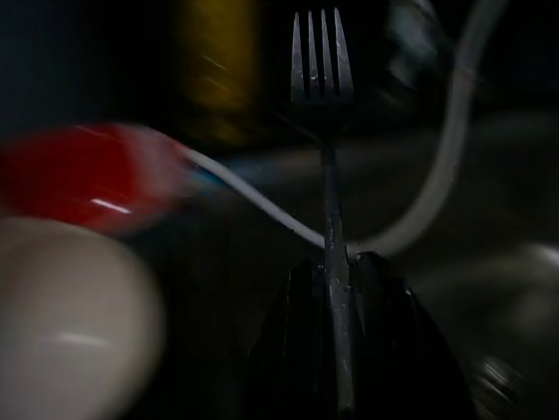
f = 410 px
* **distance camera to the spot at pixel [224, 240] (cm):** 37.9
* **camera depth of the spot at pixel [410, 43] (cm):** 41.1
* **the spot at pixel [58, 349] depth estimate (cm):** 15.9
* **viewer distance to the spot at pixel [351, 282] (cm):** 9.4
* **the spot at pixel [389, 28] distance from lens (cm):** 43.0
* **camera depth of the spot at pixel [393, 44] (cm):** 43.4
